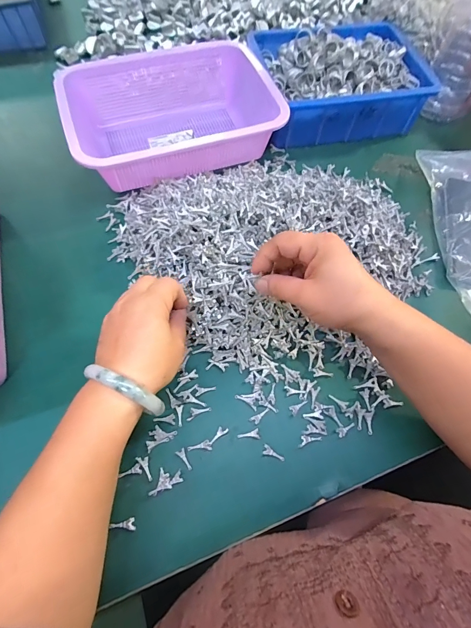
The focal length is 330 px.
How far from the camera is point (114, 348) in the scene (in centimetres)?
24.9

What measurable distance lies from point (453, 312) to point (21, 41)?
76.4 cm

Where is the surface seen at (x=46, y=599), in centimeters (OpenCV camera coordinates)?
(-11.3, 17.0, 19.6)

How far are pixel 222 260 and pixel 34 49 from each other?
56.0 centimetres

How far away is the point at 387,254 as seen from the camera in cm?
37.0

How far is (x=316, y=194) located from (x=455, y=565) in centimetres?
33.5

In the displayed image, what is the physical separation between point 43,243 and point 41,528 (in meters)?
0.311

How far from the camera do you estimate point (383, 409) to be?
1.074 feet

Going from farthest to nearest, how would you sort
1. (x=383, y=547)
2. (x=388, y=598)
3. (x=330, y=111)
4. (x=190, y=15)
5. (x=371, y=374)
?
(x=190, y=15), (x=330, y=111), (x=371, y=374), (x=383, y=547), (x=388, y=598)

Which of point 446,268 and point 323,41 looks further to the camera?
point 323,41

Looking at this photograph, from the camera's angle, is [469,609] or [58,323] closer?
[469,609]

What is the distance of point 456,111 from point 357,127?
0.180 meters

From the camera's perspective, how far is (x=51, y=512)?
0.211m

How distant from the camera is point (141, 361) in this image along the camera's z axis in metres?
0.243

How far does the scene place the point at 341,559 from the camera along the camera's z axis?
8.18 inches

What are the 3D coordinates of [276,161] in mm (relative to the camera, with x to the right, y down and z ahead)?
(58, -216, 467)

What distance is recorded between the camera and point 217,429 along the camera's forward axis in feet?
1.017

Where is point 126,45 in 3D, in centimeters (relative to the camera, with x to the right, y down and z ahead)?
(-17.8, -43.7, 53.4)

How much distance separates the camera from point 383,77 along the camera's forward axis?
463mm

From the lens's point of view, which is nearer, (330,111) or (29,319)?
(29,319)

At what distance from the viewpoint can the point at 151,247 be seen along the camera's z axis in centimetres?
36.7

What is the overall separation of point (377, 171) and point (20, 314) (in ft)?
1.621

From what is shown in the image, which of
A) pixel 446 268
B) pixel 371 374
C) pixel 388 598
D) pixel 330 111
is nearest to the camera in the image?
pixel 388 598
